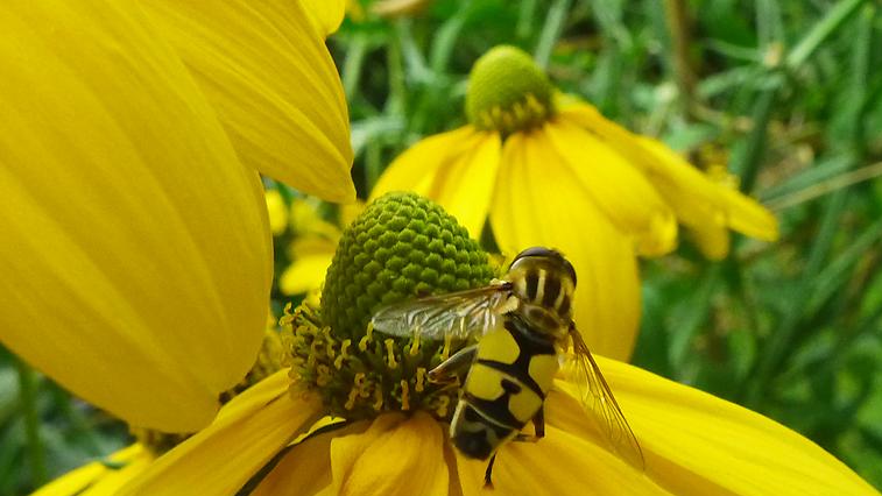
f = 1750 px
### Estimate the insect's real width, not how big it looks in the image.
2.1 cm

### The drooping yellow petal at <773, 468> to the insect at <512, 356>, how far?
2.3 cm

